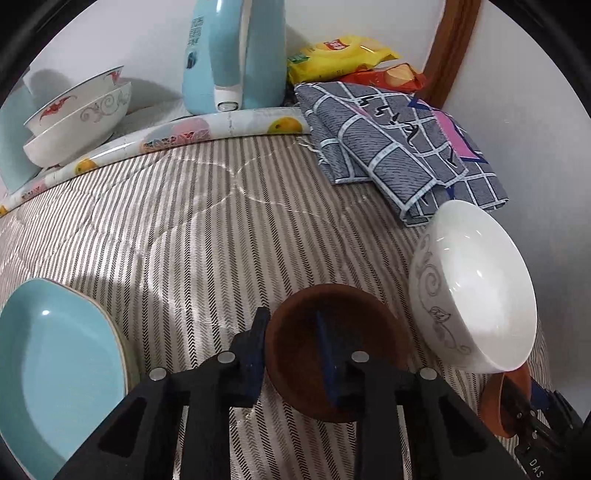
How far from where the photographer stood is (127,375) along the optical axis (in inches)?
2.88

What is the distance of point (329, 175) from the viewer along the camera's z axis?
0.664 ft

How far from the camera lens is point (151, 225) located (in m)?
0.16

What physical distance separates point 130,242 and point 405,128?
11.83 inches

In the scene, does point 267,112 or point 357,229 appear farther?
point 267,112

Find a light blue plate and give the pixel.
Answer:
[54, 362]

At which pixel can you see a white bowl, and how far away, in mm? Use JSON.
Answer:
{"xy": [476, 287], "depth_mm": 138}

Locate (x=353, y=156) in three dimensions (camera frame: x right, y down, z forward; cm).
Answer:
(5.3, -8.5, 17.6)

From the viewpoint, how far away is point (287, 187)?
0.19m

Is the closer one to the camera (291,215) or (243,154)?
(291,215)

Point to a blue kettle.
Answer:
[236,55]

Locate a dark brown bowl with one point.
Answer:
(354, 333)

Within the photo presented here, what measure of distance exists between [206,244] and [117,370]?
0.10 metres

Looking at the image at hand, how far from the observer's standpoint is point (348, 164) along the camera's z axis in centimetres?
19.0

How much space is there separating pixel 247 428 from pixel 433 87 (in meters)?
0.65

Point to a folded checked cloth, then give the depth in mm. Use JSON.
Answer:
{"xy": [398, 147], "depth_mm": 150}

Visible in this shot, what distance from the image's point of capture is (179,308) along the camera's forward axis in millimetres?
127

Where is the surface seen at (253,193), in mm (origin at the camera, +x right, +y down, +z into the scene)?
(-32, -52, 185)

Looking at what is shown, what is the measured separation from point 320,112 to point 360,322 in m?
0.19

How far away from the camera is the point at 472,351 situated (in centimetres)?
7.6

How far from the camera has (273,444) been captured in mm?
92

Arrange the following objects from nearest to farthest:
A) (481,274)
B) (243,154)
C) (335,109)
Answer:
(481,274), (335,109), (243,154)
